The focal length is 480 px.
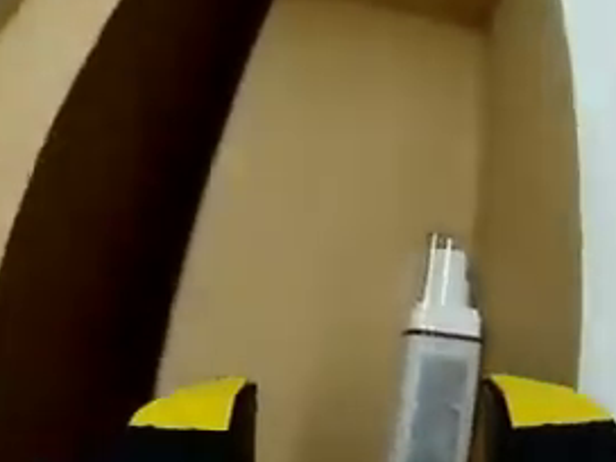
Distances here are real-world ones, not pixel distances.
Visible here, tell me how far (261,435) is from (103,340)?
0.071 metres

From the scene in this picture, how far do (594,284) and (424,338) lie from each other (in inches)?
4.11

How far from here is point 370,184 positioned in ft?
0.701

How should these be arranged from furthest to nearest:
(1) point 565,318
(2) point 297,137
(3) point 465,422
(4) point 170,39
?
(2) point 297,137
(4) point 170,39
(3) point 465,422
(1) point 565,318

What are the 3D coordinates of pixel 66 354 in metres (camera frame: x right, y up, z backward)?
(-0.082, -0.043, -0.144)

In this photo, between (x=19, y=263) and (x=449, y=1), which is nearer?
(x=19, y=263)

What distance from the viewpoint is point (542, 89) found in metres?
0.154

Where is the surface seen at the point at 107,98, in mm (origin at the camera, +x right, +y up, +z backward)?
(-69, 42, -147)

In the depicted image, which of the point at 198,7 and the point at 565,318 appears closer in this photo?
the point at 565,318

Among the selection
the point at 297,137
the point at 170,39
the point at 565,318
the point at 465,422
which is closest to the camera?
the point at 565,318

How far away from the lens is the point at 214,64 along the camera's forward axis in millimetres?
223

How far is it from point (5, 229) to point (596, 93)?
296mm

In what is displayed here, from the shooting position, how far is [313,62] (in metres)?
0.233

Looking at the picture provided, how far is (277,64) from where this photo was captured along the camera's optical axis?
233mm

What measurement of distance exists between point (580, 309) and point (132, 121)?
0.159 meters

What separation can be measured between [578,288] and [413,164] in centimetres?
11.9

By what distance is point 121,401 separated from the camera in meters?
0.177

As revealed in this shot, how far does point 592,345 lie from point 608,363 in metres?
0.013

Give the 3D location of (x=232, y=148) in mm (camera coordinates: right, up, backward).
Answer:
(-35, 37, -217)

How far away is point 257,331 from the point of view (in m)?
0.193

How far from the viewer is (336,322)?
0.195m

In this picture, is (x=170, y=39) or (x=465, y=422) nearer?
(x=465, y=422)

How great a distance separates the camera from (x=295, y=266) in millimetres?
202
